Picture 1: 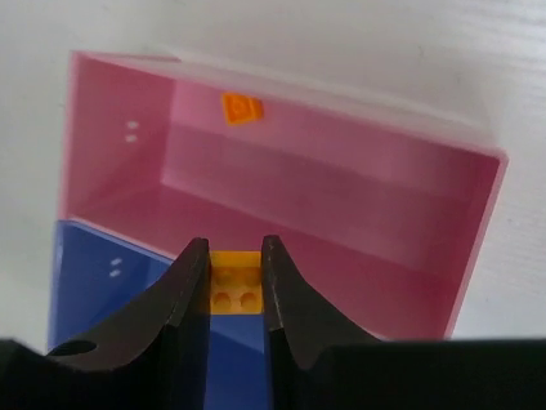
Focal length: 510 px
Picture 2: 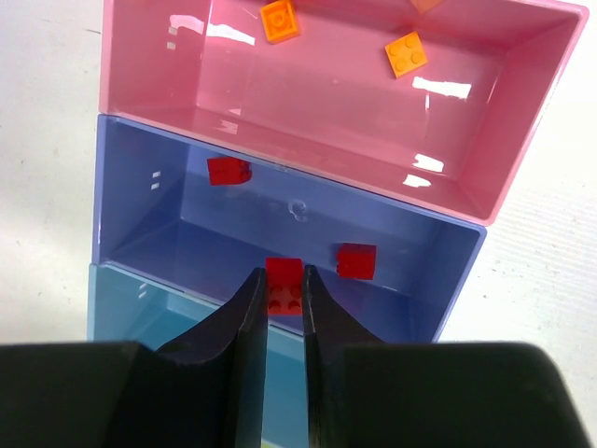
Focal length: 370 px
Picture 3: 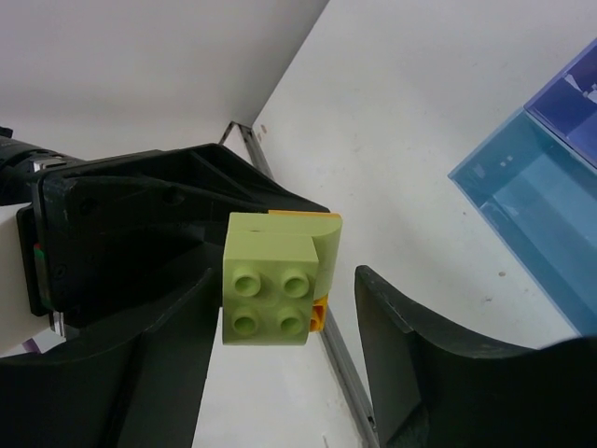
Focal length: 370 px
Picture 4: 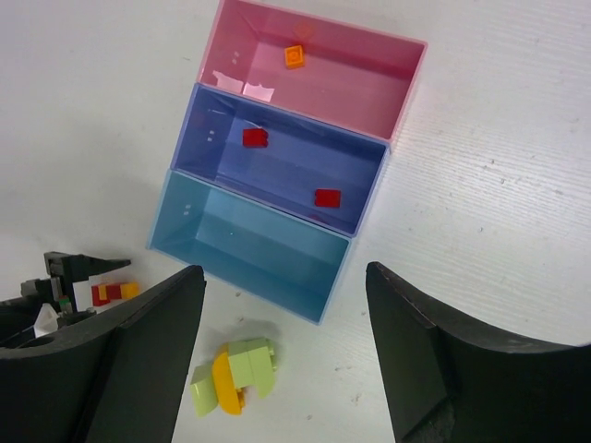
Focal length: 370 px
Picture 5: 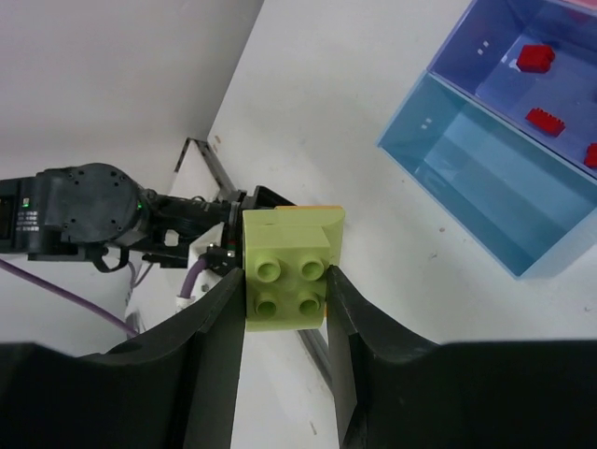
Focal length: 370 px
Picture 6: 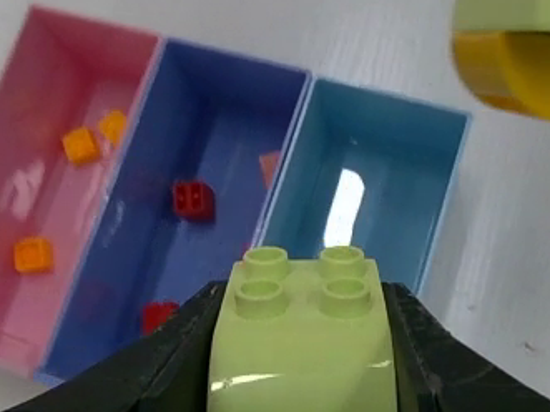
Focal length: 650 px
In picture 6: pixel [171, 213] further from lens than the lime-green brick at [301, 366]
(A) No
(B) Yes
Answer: B
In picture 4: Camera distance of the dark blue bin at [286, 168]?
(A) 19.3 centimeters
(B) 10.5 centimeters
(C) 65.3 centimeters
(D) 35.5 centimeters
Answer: D
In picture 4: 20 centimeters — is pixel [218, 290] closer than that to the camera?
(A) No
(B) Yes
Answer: A
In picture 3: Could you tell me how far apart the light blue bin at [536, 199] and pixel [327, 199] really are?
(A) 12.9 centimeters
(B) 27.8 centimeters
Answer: B
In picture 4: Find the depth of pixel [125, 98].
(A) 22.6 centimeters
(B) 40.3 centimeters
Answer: B
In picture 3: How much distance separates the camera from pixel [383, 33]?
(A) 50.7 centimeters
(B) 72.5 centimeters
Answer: A
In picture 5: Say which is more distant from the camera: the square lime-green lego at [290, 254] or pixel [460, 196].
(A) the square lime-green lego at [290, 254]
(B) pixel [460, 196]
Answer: B
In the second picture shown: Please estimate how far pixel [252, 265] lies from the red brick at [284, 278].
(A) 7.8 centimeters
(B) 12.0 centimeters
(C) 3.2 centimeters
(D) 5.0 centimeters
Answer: A
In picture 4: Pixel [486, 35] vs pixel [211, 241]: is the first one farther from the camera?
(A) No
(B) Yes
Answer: A
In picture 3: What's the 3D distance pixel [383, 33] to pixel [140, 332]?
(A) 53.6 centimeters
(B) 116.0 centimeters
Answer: A
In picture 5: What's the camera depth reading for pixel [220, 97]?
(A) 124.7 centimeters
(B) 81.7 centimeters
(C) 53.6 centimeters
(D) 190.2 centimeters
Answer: B
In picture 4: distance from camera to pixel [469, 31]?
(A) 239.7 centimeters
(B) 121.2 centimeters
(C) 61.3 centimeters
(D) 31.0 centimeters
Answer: D
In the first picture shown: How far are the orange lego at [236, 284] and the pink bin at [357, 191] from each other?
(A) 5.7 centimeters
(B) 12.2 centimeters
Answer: B
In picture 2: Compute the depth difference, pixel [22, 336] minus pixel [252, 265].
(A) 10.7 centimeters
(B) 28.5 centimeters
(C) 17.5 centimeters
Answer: A
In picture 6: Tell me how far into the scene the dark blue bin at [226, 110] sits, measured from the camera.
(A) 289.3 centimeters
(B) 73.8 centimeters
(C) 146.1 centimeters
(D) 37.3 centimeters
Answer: D
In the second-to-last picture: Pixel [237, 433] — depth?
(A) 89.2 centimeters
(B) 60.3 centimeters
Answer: B
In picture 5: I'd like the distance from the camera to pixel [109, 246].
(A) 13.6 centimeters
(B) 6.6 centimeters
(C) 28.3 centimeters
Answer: C
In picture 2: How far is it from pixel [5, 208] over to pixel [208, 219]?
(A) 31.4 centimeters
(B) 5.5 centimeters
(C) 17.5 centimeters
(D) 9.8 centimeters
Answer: C
